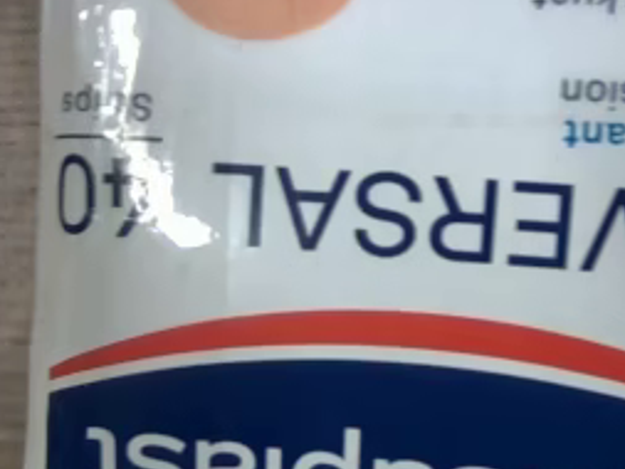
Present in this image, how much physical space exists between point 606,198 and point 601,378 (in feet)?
0.050

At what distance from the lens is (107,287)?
7.5 cm

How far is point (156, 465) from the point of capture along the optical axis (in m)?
0.072

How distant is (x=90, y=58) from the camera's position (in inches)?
3.02

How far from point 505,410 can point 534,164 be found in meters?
0.021

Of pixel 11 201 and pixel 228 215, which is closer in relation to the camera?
pixel 228 215

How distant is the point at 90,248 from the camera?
0.076 m

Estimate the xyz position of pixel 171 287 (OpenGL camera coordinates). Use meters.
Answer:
(-0.012, -0.005, -0.073)

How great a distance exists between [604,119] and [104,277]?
46mm

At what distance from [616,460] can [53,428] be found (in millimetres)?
51

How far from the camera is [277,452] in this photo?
0.070 metres

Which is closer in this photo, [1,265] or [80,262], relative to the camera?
[80,262]

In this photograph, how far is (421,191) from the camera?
0.069m

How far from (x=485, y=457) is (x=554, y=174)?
2.5 centimetres

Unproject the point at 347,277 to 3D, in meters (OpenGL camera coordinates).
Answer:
(0.003, -0.004, -0.070)

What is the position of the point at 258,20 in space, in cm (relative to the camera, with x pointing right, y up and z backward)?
(-0.4, 1.9, -7.3)

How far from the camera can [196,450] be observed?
72 millimetres

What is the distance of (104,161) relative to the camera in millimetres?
76

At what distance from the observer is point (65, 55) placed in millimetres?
78

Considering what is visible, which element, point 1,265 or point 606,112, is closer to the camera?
point 606,112

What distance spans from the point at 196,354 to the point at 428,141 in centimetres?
2.8
